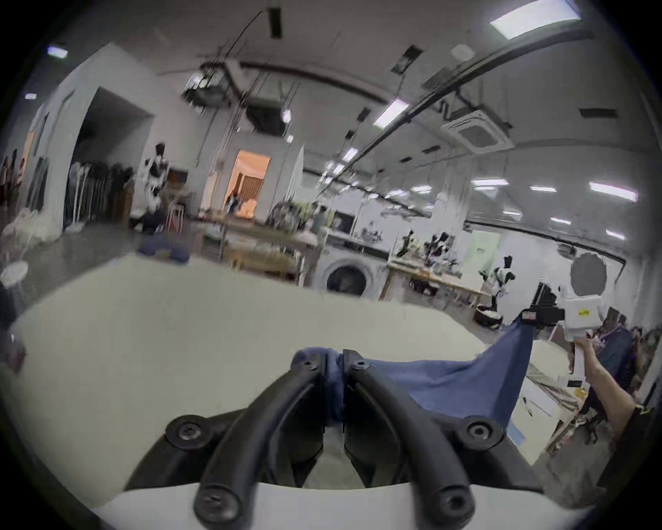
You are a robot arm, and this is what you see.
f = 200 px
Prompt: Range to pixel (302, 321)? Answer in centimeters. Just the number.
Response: 73

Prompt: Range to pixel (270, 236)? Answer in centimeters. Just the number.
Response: 154

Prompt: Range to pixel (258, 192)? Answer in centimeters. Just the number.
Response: 569

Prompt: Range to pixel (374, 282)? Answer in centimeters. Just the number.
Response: 170

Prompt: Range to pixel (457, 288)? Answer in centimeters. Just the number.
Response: 188

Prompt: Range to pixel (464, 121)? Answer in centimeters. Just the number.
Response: 214

